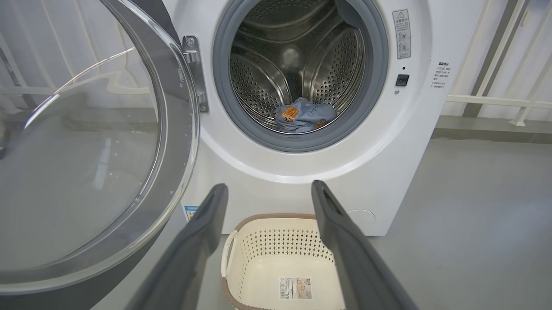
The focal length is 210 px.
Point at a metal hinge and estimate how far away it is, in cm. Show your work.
Position in the image: (190, 43)
Endpoints: (189, 35), (201, 112)
Span in the image = sqrt((201 - 189)^2 + (112 - 35)^2) = 78 px
Real span: about 13.9 cm
Distance = focal length * real span / span in the image = 210 * 13.9 / 78 = 37.4 cm
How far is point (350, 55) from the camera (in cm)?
69.8
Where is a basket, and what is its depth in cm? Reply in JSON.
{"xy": [278, 271], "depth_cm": 53.5}
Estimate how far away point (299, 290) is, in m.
0.498
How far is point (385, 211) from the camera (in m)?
0.563
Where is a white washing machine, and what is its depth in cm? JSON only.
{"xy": [273, 42], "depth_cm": 66.7}
